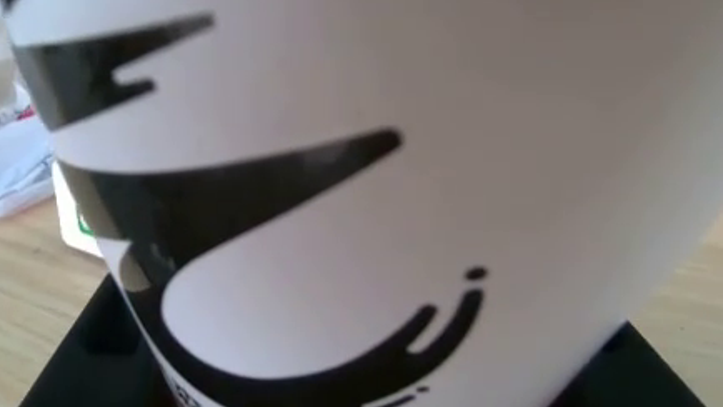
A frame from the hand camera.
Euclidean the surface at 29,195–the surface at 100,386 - 29.4 centimeters
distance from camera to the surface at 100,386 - 7.0 centimeters
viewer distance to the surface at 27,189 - 31.0 centimeters
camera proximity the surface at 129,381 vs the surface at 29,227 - The surface at 129,381
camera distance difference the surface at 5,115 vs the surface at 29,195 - 12.3 centimeters
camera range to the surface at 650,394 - 8.0 centimeters
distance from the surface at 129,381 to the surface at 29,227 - 27.8 centimeters
